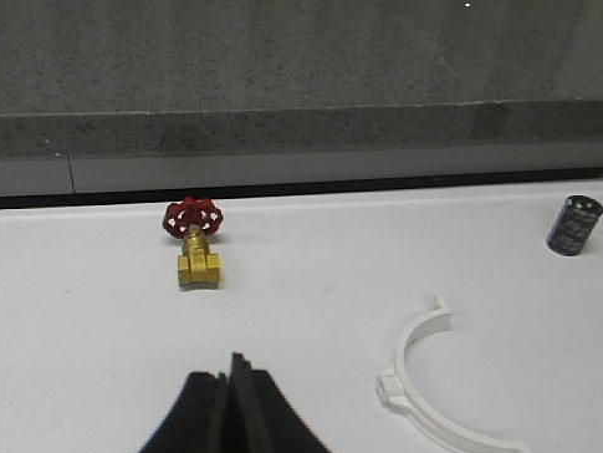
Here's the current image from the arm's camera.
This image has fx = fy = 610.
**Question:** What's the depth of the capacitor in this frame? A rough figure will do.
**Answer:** ~512 millimeters

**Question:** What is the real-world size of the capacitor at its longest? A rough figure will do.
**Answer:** ~52 millimeters

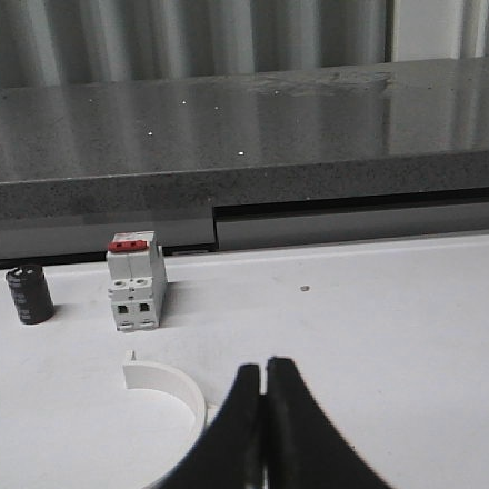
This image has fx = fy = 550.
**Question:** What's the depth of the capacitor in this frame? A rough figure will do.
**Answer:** ~472 millimeters

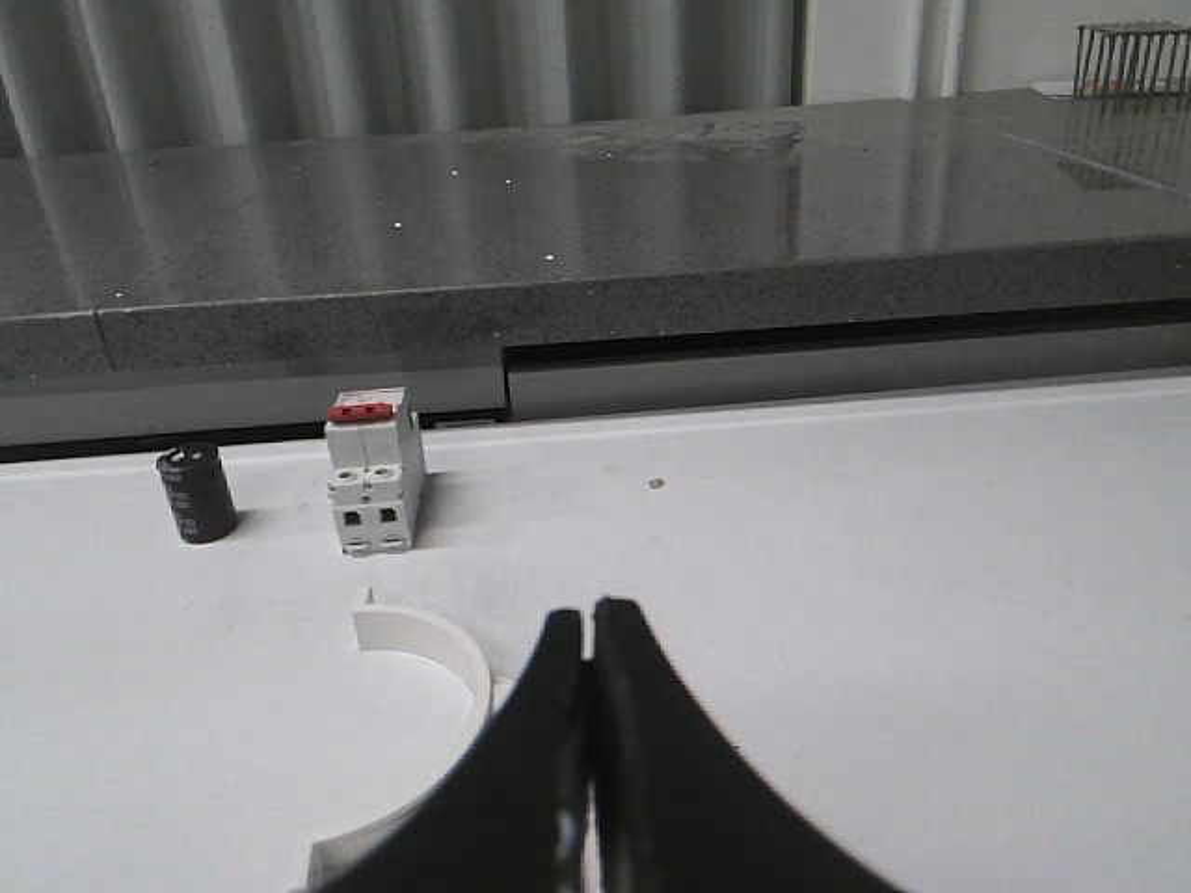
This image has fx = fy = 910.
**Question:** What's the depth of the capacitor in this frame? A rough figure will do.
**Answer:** ~472 millimeters

